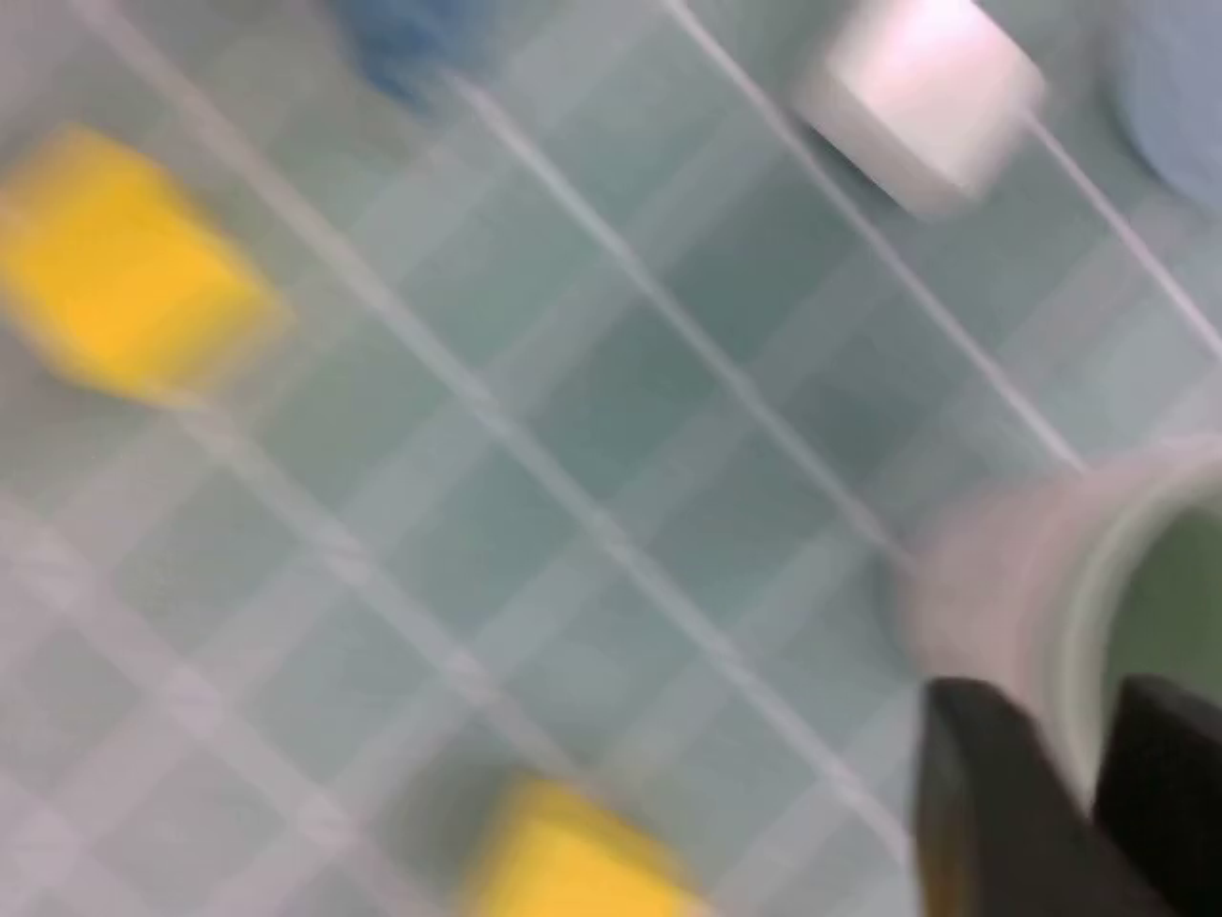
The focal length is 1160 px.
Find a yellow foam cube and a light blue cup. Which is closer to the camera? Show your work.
Yellow foam cube: at (134, 297), depth ≈ 25.1 cm
Light blue cup: at (1169, 37), depth ≈ 31.7 cm
Depths: 25.1 < 31.7
Closer to the camera: yellow foam cube
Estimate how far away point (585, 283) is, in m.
0.300
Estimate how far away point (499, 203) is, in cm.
29.8
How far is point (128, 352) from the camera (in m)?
0.251
